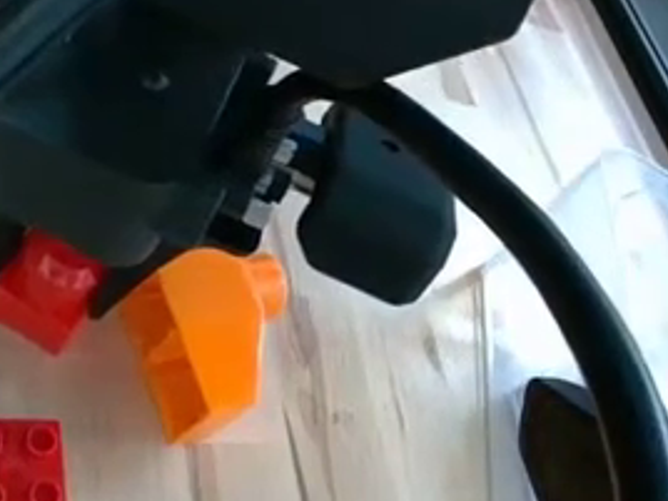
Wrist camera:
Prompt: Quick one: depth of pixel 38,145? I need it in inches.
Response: Depth: 5.5 inches.

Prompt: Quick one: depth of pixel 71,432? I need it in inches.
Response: Depth: 10.0 inches.

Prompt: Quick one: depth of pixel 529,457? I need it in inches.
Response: Depth: 4.5 inches.

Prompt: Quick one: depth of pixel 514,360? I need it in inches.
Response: Depth: 15.4 inches.

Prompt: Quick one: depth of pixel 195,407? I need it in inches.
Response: Depth: 10.2 inches.

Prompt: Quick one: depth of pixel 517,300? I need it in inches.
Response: Depth: 16.4 inches.

